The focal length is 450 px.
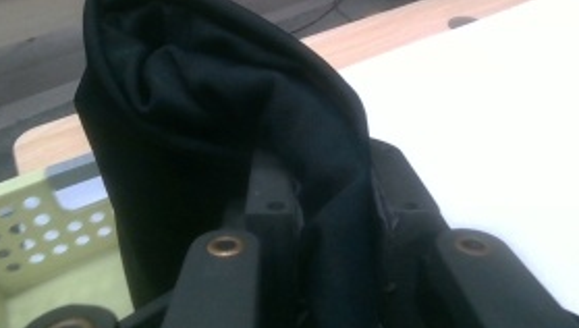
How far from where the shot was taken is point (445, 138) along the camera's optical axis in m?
0.41

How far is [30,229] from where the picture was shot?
0.921ft

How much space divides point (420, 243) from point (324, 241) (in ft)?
0.06

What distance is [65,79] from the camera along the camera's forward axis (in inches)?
58.60

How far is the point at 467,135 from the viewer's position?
41.5 cm

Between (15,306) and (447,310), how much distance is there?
1.028 feet

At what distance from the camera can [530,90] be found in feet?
1.51

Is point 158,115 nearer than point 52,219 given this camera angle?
Yes

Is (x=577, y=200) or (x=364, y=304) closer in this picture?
(x=364, y=304)

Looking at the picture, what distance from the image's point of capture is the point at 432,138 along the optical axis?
1.357 ft

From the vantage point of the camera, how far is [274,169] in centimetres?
9.6

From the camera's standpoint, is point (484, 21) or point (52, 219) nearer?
point (52, 219)

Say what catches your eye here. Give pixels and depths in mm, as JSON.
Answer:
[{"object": "cloth", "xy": [225, 125], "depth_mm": 110}]

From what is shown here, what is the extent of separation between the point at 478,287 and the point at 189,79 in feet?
0.25

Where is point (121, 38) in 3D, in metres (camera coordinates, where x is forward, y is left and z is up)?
(0.119, 0.045, 0.034)

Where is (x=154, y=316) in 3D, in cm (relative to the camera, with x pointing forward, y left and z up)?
(7.0, 2.1, -2.3)

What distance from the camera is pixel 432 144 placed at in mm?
408
